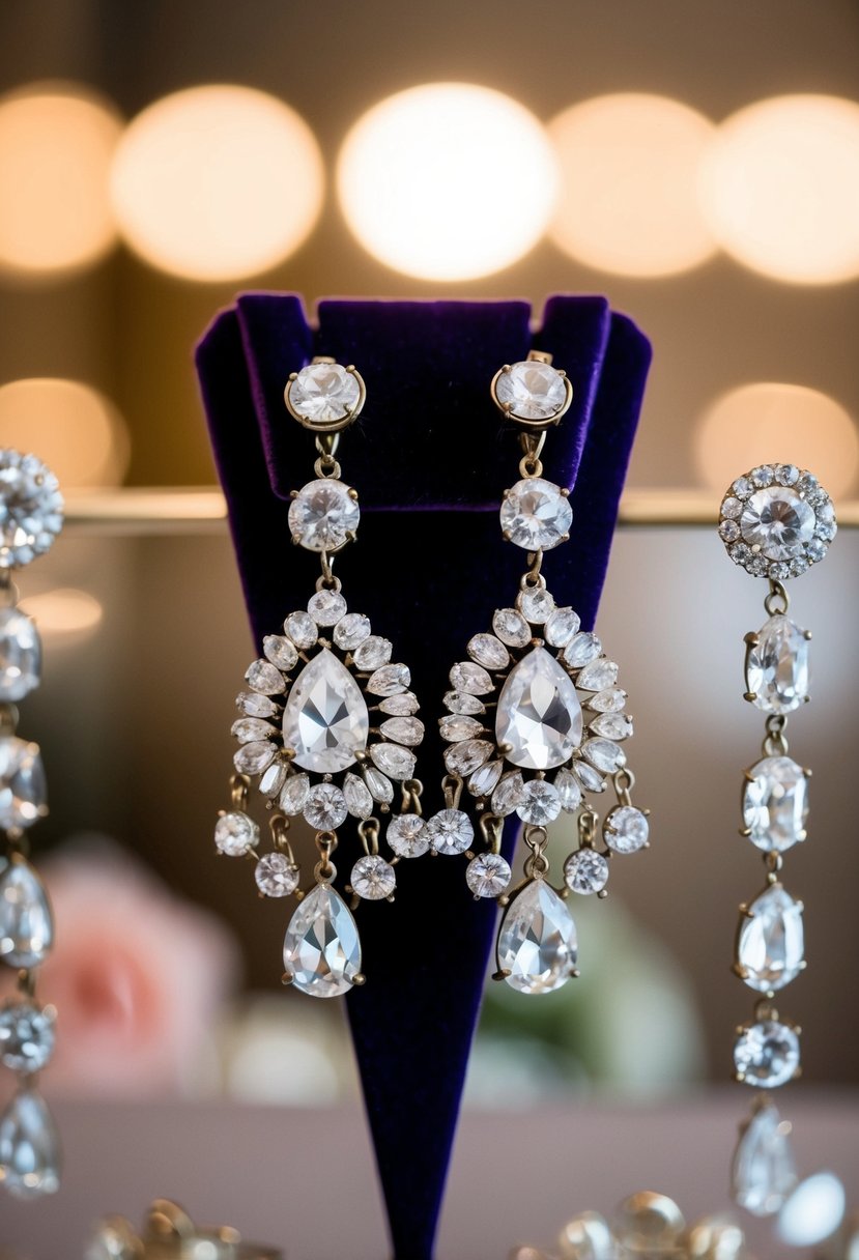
Prompt: What's the distance from my viewpoint to the round clear crystal stone @ (536,514)?
A. 0.087 m
B. 0.184 m
C. 0.836 m
D. 0.393 m
Response: B

Prompt: What's the physical length of the background dangling earring @ (775,806)?
A. 0.086 m
B. 0.041 m
Response: A

Prompt: What does the sparkling faceted gem @ (538,713) measure across?
Response: 0.009 m

Prompt: How much is the width of the pear-shaped crystal stone @ (325,716)?
Response: 0.009 m

Prompt: What does the pear-shaped crystal stone @ (325,716) measure lengthwise?
Response: 0.014 m

Prompt: How much length does the sparkling faceted gem @ (538,713) have?
Response: 0.013 m

